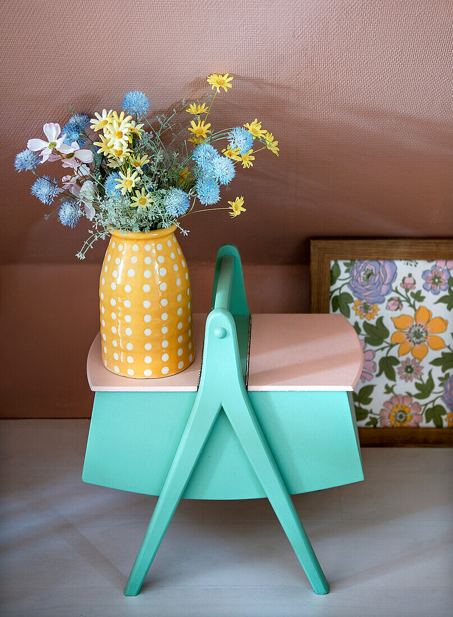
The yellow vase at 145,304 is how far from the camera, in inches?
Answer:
It's about 49.7 in away.
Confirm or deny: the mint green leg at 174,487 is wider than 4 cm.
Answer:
nope
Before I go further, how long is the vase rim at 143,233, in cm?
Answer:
Probably 9.3 cm.
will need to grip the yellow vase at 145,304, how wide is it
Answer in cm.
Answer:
Roughly 13.0 cm.
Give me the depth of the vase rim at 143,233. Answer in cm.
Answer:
About 124.3 cm from the camera.
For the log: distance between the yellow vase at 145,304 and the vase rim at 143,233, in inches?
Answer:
Best guess: 4.0 in.
